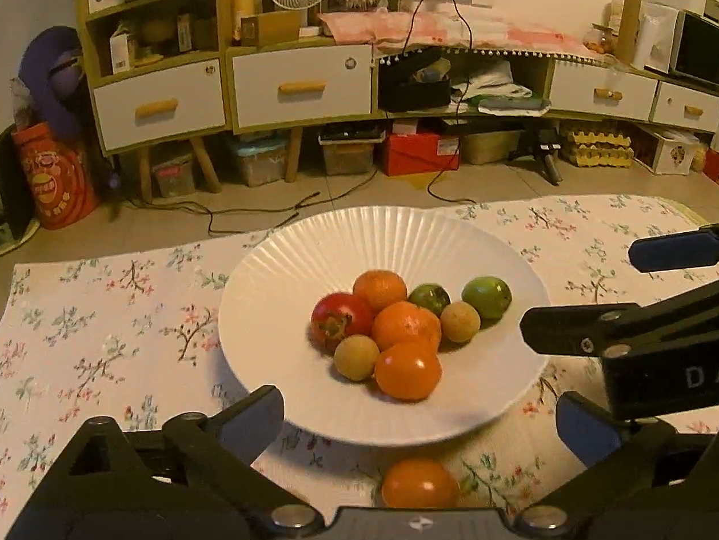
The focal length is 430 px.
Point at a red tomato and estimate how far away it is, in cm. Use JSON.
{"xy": [339, 317], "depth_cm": 24.8}
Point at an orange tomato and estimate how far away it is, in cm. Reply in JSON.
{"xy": [408, 371], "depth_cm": 21.9}
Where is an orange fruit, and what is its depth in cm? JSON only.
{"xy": [402, 322], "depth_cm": 24.7}
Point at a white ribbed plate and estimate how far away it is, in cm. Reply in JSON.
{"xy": [313, 257], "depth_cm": 30.9}
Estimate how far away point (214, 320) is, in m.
0.290
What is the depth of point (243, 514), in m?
0.059
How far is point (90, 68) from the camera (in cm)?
73.5
